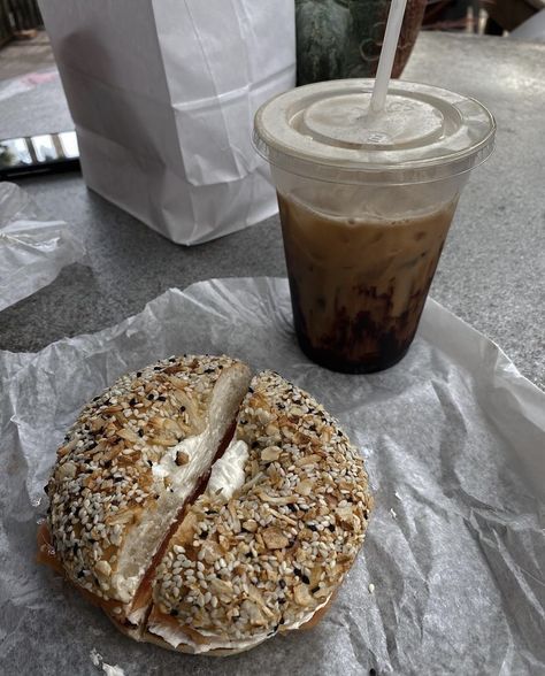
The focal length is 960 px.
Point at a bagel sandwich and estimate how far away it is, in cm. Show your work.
Position in the image: (206, 505)
Endpoints: (47, 493), (367, 514)
Apparent size = √((367 - 47)² + (514 - 493)²) = 321 px
Real size ≈ 11.3 cm
Depth = focal length × real size / apparent size = 960 × 11.3 / 321 = 33.8 cm
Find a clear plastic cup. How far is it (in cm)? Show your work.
Position in the image: (367, 208)
Endpoints: (344, 371), (392, 82)
Apparent size = √((392 - 344)² + (371 - 82)²) = 293 px
Real size ≈ 11.7 cm
Depth = focal length × real size / apparent size = 960 × 11.7 / 293 = 38.3 cm
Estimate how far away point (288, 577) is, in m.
0.323
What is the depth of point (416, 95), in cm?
39.5
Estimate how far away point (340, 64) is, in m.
0.491
